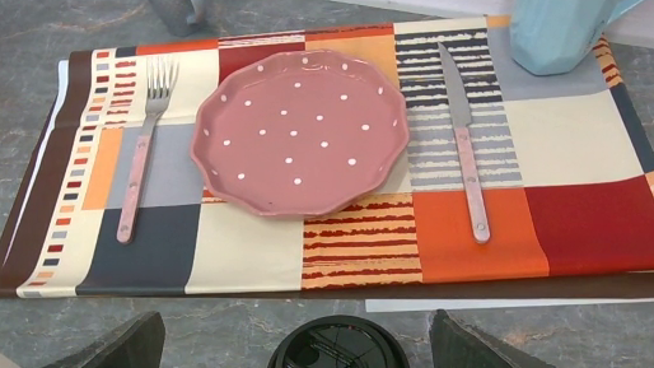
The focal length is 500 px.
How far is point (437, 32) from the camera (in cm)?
50.5
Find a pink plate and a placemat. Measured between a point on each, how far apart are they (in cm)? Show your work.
Pink plate: at (300, 133), depth ~ 45.8 cm
Placemat: at (580, 203), depth ~ 39.4 cm
Offset across the image ~ 23.5 cm
Depth offset = 45.8 - 39.4 = 6.4 cm
Total distance = sqrt(offset across the image**2 + depth offset**2) = sqrt(23.5**2 + 6.4**2) = 24.4 cm
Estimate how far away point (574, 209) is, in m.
0.39
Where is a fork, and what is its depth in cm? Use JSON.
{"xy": [162, 71], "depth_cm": 52.9}
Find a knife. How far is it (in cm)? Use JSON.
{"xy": [456, 94], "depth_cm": 46.5}
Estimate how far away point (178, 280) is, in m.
0.41
